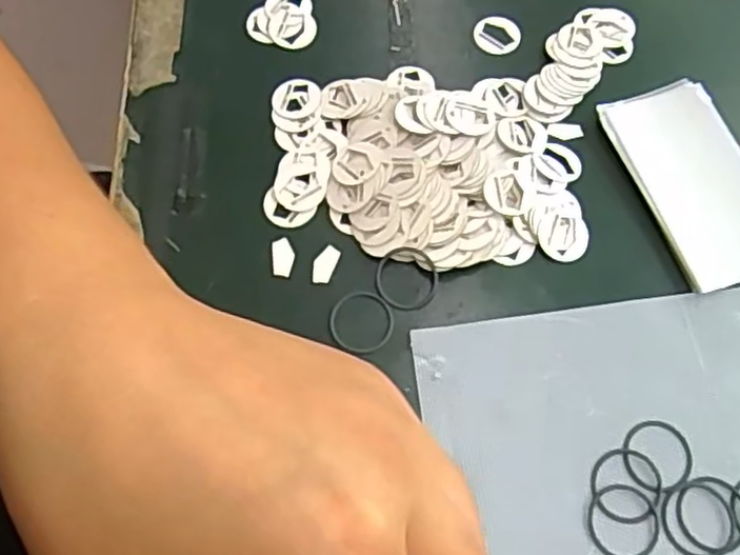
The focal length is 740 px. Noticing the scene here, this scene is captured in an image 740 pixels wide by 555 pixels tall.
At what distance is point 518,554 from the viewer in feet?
0.707

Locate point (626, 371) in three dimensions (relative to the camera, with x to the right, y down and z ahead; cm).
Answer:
(8.1, 2.9, 23.3)

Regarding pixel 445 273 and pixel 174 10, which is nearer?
pixel 445 273

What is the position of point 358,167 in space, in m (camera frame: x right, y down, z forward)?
(-0.004, -0.038, 0.255)

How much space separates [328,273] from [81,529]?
11.4cm

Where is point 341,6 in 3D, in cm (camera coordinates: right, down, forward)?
(-1.1, -10.9, 29.0)

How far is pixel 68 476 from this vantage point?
6.14 inches

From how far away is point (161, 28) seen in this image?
284 mm

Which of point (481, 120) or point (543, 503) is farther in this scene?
point (481, 120)

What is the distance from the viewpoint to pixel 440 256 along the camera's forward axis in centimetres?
24.3

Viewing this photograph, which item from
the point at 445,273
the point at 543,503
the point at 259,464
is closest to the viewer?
the point at 259,464

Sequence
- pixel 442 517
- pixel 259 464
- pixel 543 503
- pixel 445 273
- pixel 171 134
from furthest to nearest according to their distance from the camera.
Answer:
pixel 171 134
pixel 445 273
pixel 543 503
pixel 442 517
pixel 259 464

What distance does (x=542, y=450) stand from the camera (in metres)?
0.225

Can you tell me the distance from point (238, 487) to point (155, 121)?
0.161 meters

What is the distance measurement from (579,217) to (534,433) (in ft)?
0.245

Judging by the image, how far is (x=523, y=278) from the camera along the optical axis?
24.6 centimetres

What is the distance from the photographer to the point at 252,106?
0.888ft

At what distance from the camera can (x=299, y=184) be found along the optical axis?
0.259m

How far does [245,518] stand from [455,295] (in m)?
0.113

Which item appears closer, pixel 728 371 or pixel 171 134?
pixel 728 371

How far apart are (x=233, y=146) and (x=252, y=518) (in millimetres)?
149

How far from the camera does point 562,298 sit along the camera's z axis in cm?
24.2

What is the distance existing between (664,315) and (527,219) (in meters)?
0.054
